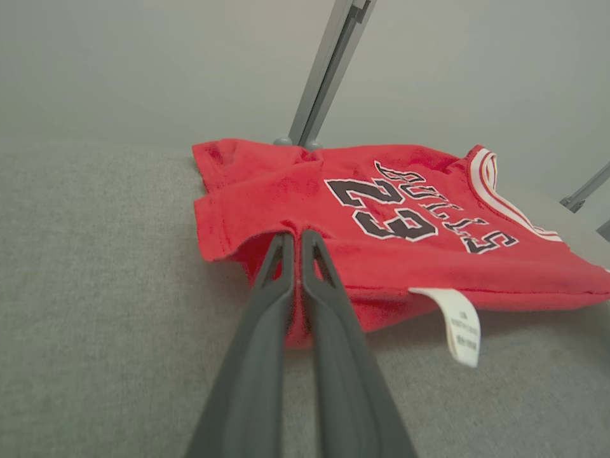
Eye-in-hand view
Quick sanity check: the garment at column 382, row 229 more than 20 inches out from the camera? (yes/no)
No.
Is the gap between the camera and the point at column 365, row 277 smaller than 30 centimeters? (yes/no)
Yes.
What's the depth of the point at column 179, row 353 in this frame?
Roughly 15.4 centimeters from the viewpoint.
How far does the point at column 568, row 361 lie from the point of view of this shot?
It's 23.7 centimeters away.
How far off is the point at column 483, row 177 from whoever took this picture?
That's 38.9 centimeters.
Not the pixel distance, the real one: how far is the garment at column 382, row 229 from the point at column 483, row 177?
About 21.1 centimeters apart.
